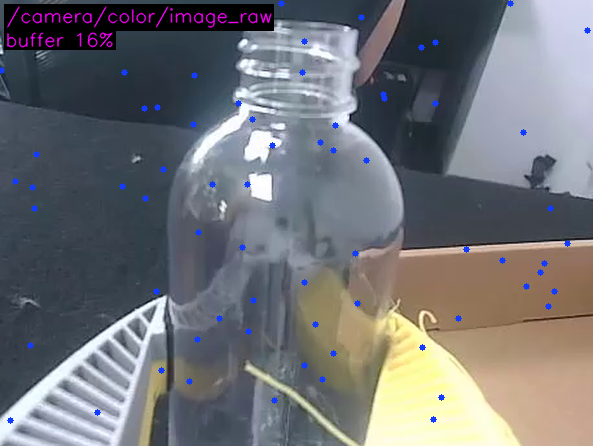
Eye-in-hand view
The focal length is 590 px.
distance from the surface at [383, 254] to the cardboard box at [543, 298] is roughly 25.4 cm
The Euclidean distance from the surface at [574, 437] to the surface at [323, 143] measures 23.7 cm.
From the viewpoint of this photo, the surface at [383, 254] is 10.2 cm away.
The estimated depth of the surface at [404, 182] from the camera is 43.6 cm.
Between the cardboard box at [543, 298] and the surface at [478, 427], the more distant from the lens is the cardboard box at [543, 298].
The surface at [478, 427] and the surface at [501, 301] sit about 24.0 cm from each other.
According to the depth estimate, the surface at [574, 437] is 27.3 cm from the camera.
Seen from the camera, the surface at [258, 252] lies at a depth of 9.4 cm.
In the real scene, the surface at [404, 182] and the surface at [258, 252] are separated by 35.4 cm, point to point.
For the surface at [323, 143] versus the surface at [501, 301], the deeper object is the surface at [501, 301].
